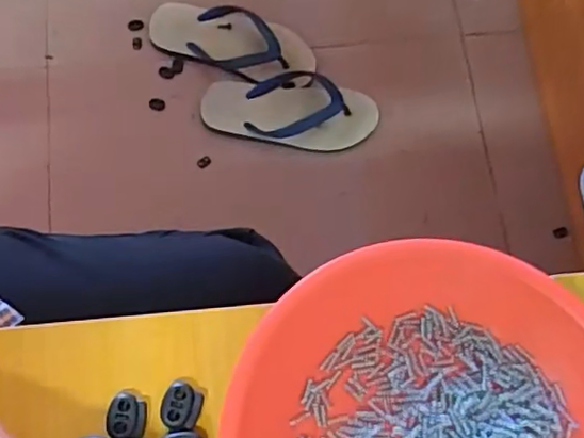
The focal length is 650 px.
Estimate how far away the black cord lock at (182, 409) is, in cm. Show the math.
Edges: (181, 380), (181, 431)
Physical span ~ 2.5 cm
Apparent span = 431 - 380 = 51 px
Distance from the camera = focal length * physical span / apparent span = 650 * 2.5 / 51 = 31.9 cm
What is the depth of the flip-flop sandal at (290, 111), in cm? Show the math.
Edges: (205, 92), (378, 126)
Physical span ~ 24.1 cm
Apparent span = sqrt((378 - 205)**2 + (126 - 92)**2) = 176 px
Distance from the camera = focal length * physical span / apparent span = 650 * 24.1 / 176 = 89.0 cm
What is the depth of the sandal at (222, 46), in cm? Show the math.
Edges: (149, 19), (317, 66)
Physical span ~ 24.8 cm
Apparent span = sqrt((317 - 149)**2 + (66 - 19)**2) = 174 px
Distance from the camera = focal length * physical span / apparent span = 650 * 24.8 / 174 = 92.6 cm
